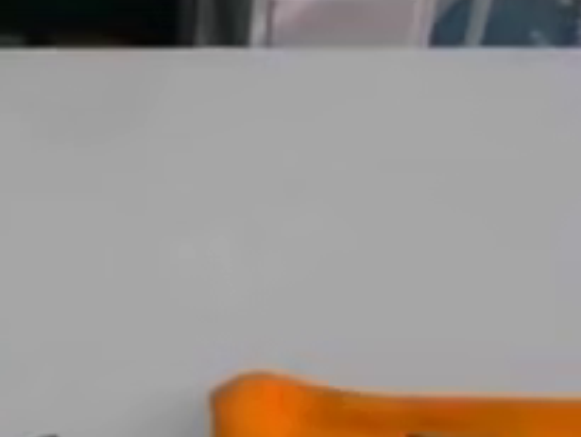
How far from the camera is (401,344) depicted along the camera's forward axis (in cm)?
27.5

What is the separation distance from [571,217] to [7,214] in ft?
0.645

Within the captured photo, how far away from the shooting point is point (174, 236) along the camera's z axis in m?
0.305

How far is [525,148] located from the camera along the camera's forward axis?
0.377 meters

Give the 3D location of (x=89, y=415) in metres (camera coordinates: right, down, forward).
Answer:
(-0.053, 0.051, 0.238)

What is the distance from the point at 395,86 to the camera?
0.411 m

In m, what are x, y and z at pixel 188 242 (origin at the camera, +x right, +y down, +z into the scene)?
(-0.034, 0.008, 0.303)

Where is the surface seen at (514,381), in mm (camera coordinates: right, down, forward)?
(62, 46, 267)

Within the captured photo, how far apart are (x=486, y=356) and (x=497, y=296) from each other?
2.9 centimetres

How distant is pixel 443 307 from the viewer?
0.291m

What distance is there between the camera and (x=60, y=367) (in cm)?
25.1

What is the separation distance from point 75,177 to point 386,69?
0.530ft

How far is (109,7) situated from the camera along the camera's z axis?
170.7 cm

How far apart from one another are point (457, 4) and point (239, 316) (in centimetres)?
150.0

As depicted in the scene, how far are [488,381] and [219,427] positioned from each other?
78 millimetres

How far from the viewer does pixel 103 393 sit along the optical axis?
0.804 ft

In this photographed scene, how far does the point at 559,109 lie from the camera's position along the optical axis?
40.8 cm
